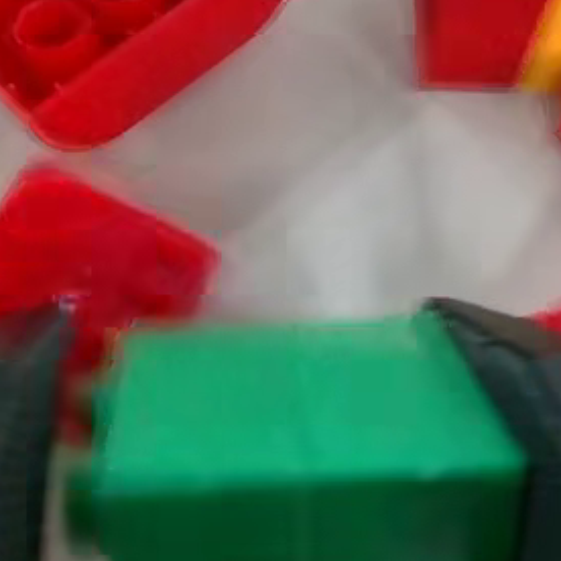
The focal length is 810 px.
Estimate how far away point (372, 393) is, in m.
0.082
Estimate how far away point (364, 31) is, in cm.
14.2
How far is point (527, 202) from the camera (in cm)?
12.6
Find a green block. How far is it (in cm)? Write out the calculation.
Pixel: (295, 496)
Endpoints: (94, 540), (516, 517)
Apparent size = sqrt((516 - 94)^2 + (540 - 517)^2) = 423 px
Actual size ≈ 3.9 cm
Depth = focal length * actual size / apparent size = 810 * 3.9 / 423 = 7.5 cm
